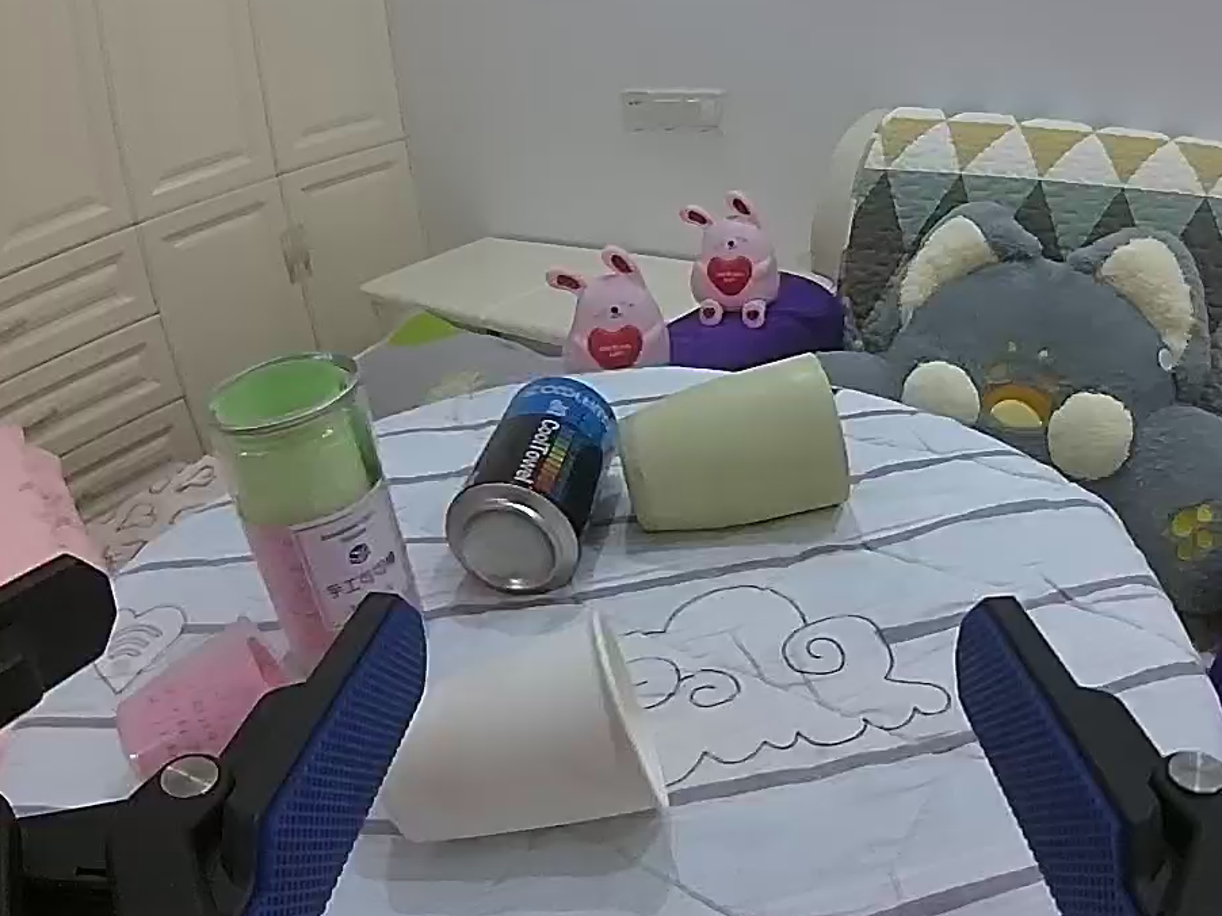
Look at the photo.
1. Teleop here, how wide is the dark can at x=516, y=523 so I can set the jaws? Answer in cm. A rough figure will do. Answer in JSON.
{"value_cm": 6}
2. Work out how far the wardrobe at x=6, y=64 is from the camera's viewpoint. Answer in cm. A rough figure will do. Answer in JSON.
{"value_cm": 121}
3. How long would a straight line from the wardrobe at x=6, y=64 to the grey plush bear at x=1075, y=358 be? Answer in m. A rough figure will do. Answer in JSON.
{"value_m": 1.99}
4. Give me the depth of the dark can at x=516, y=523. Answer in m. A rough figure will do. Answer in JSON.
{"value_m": 0.36}
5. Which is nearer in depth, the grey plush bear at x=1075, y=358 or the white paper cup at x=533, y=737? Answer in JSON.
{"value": "white paper cup"}
